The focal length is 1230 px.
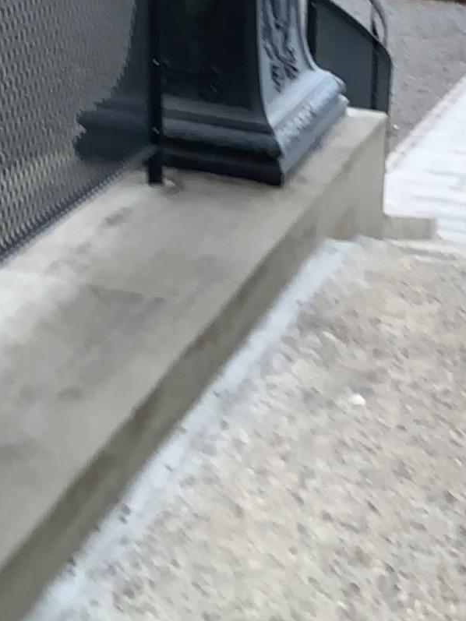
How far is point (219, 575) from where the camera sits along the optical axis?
7.44ft

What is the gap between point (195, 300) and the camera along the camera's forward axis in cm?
283

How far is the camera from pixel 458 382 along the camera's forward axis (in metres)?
2.83

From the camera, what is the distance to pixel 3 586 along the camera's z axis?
215cm

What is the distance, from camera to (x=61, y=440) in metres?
2.36

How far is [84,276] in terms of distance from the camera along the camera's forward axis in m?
2.90

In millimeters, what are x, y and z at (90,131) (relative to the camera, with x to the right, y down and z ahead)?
(-357, -449, 3107)

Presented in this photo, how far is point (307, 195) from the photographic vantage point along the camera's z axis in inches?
133

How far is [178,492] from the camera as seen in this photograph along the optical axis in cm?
248

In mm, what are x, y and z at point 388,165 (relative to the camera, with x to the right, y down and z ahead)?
(530, -489, 4176)

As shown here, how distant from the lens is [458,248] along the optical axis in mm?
3555

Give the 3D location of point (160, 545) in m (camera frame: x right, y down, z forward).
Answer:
(-0.13, 0.42, 2.34)
